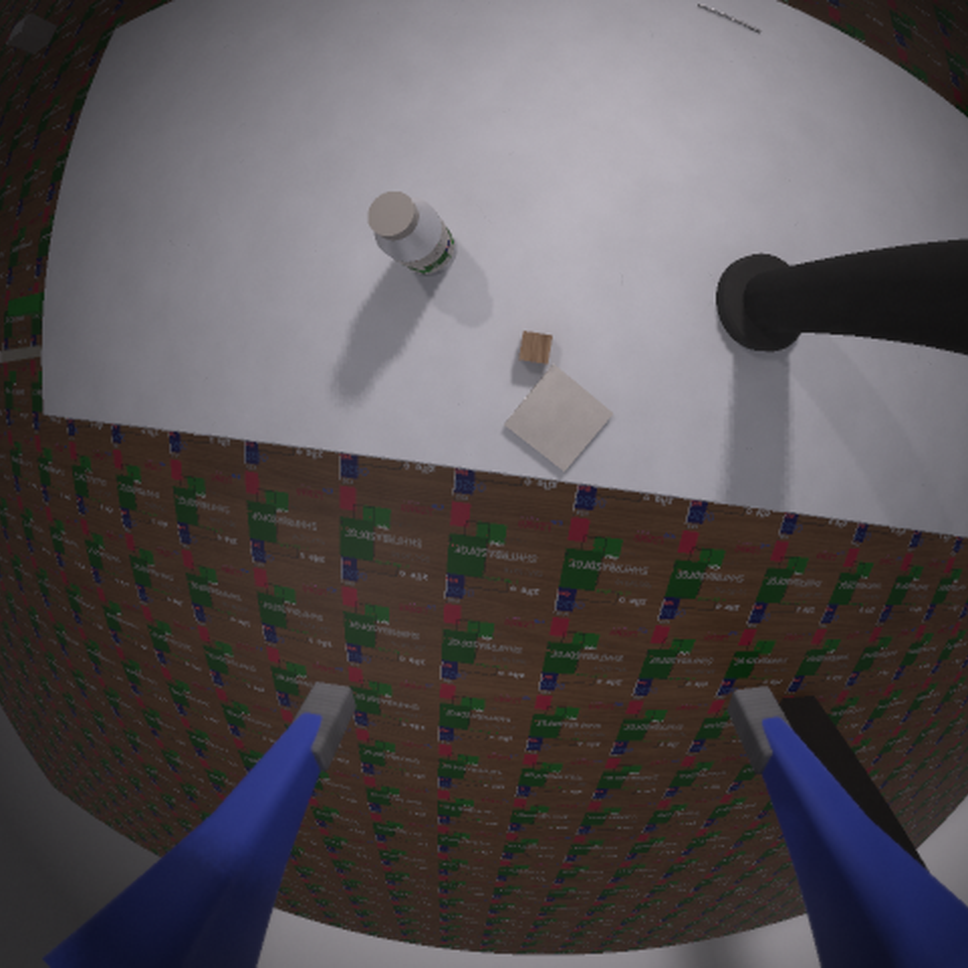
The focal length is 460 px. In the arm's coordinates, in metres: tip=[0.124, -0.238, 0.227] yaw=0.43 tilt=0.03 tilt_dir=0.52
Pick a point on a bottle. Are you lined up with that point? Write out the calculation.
Bottle: at (412, 232)
Where the gripper would land: (532, 446)
Error right in the picture ≈ -0.078 m
Error up in the picture ≈ 0.161 m
Picture right, in the arm's axes = (cos(yaw), sin(yaw)) = (cos(0.43), sin(0.43)) = (0.909, 0.417)
Picture up, in the arm's axes = (-sin(yaw), cos(yaw)) = (-0.417, 0.909)
Move = error right × picture right + error up × picture up = -0.078 × (0.909, 0.417) + 0.161 × (-0.417, 0.909) = (-0.138, 0.114) m
Goal = tip + move = (0.124, -0.238) + (-0.138, 0.114) = (-0.014, -0.124) m
Distance to move = √((-0.138)² + 0.114²) = 0.179 m
Lined up (within 0.02 m)? 0.179 ≥ 0.02, so no
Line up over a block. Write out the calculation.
Block: at (535, 347)
Where the gripper would land: (532, 446)
Error right in the picture ≈ 0.002 m
Error up in the picture ≈ 0.084 m
Picture right, in the arm's axes = (cos(yaw), sin(yaw)) = (cos(0.43), sin(0.43)) = (0.909, 0.417)
Picture up, in the arm's axes = (-sin(yaw), cos(yaw)) = (-0.417, 0.909)
Move = error right × picture right + error up × picture up = 0.002 × (0.909, 0.417) + 0.084 × (-0.417, 0.909) = (-0.033, 0.077) m
Goal = tip + move = (0.124, -0.238) + (-0.033, 0.077) = (0.091, -0.161) m
Distance to move = √((-0.033)² + 0.077²) = 0.084 m
Lined up before moving (within 0.02 m)? 0.084 ≥ 0.02, so no
